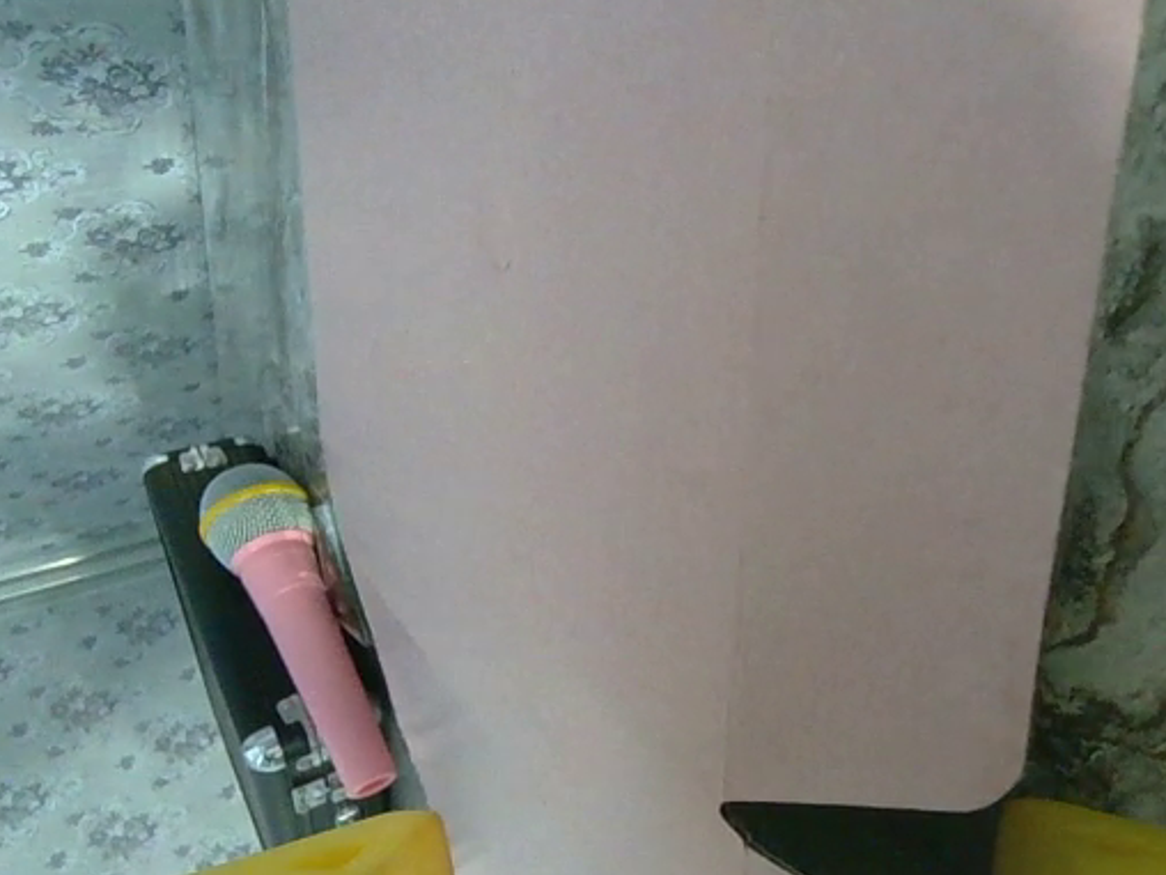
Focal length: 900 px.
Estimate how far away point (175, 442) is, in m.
0.719
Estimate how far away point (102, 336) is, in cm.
56.9
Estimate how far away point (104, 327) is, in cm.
56.4
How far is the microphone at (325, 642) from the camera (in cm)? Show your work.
Physical size ≈ 16.6 cm
Edge pixels: (227, 469), (394, 763)
Size in pixels = √((394 - 227)² + (763 - 469)²) = 338 px
Depth = focal length · physical size / size in pixels = 900 · 16.6 / 338 = 44.2 cm
